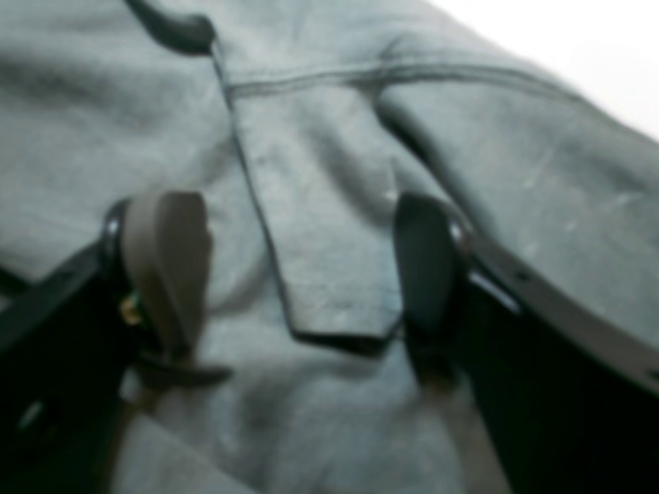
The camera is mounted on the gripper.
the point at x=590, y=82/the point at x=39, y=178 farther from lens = point at x=590, y=82
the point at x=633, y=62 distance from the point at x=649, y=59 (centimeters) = 0.7
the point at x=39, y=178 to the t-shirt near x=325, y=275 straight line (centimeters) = 8.9
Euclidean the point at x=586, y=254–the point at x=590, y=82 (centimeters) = 7.6
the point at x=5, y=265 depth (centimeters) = 9.5
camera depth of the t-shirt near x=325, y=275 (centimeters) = 9.9
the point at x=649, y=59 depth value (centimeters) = 14.9
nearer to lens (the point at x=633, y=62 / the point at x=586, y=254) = point at x=586, y=254
